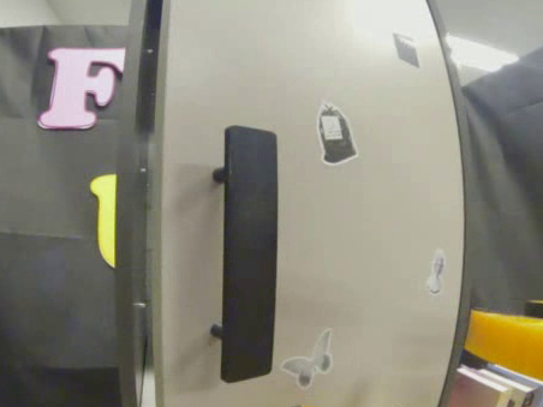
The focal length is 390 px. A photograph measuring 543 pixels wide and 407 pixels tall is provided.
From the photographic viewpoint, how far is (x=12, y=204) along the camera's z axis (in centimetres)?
85.1

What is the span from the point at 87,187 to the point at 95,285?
305 mm

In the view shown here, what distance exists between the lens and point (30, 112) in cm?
94.5

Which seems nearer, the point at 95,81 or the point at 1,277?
the point at 1,277

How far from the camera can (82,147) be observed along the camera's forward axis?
3.232 ft

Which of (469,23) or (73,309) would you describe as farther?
(469,23)

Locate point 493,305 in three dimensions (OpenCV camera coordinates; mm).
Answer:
(709, 341, 1021)

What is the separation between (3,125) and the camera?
35.20 inches

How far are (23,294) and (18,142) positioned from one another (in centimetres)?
49.3

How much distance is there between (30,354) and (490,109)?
186.6 centimetres

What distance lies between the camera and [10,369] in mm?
749

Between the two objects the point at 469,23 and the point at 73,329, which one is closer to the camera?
the point at 73,329

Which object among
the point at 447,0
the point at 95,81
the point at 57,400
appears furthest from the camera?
the point at 447,0

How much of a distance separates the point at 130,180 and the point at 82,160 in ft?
2.515

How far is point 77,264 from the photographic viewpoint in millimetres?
883

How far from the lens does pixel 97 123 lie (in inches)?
40.29

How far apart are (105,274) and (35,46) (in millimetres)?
888

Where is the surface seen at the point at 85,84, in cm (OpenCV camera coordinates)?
(-55.6, -42.9, 103.4)

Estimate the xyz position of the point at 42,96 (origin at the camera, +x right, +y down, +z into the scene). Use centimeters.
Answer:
(-67.7, -38.4, 97.4)

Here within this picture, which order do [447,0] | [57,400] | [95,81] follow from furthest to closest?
[447,0], [95,81], [57,400]

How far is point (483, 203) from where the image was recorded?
1187 mm

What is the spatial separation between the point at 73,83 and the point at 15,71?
0.214m

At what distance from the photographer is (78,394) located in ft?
2.645
